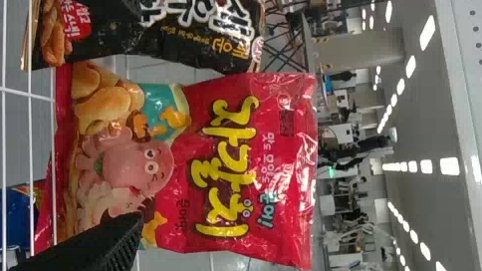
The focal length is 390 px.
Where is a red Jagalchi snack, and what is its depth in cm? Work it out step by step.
Location: (214, 157)
Edges: (56, 158), (314, 171)
Size in the image = sqrt((314 - 56)**2 + (171 - 158)**2) = 258 px
True size ~ 22.1 cm
Distance from the camera = focal length * true size / size in the image = 390 * 22.1 / 258 = 33.4 cm
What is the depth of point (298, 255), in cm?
33.7
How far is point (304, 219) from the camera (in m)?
0.342
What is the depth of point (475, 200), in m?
0.341
